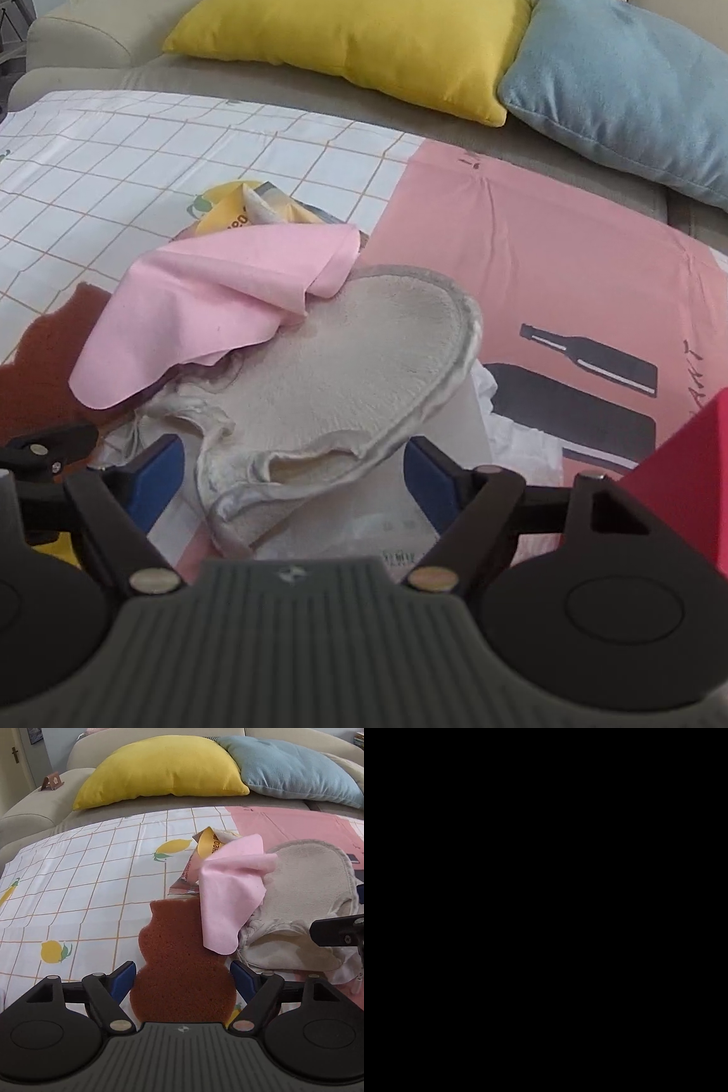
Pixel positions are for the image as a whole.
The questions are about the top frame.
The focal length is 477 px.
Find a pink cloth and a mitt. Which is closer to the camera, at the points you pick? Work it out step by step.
Pink cloth: at (214, 304), depth ~ 22.2 cm
Mitt: at (341, 380), depth ~ 19.7 cm
Compare the depths: 19.7 < 22.2
Closer: mitt
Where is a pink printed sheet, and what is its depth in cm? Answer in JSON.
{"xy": [556, 260], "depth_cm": 29.7}
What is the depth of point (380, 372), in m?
0.190
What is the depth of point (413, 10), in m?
0.392
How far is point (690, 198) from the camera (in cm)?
36.8
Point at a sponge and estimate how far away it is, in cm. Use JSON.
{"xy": [31, 373], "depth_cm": 21.5}
